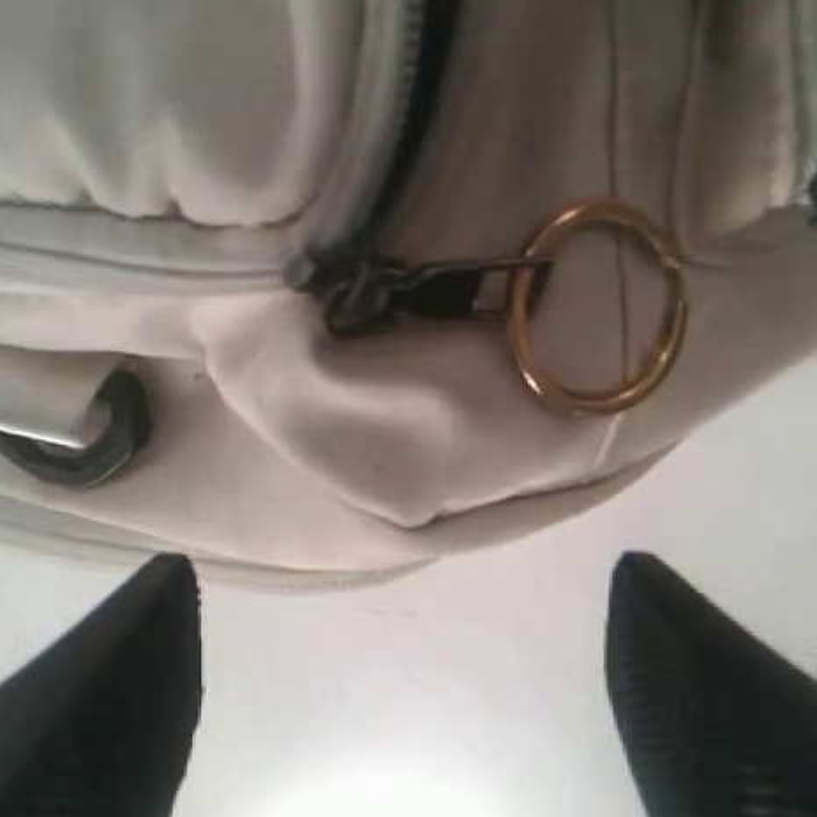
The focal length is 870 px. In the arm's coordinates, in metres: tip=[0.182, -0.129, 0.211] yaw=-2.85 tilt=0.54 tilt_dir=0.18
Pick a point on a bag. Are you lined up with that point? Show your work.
Bag: at (168, 256)
Spot straight below the gripper: (454, 566)
Gap right in the image ~ -0.035 m
Gap up in the image ~ 0.046 m
Image right, in the arm's axes = (cos(yaw), sin(yaw)) = (cos(-2.85), sin(-2.85)) = (-0.958, -0.287)
Image up, in the arm's axes = (-sin(yaw), cos(yaw)) = (0.287, -0.958)
Move = gap right * image right + gap up * image up = -0.035 * (-0.958, -0.287) + 0.046 * (0.287, -0.958) = (0.047, -0.034) m
Goal = tip + move = (0.182, -0.129) + (0.047, -0.034) = (0.229, -0.163) m
Distance to move = sqrt(0.047**2 + (-0.034)**2) = 0.058 m
Lined up (within 0.02 m)? 0.058 >= 0.02, so no
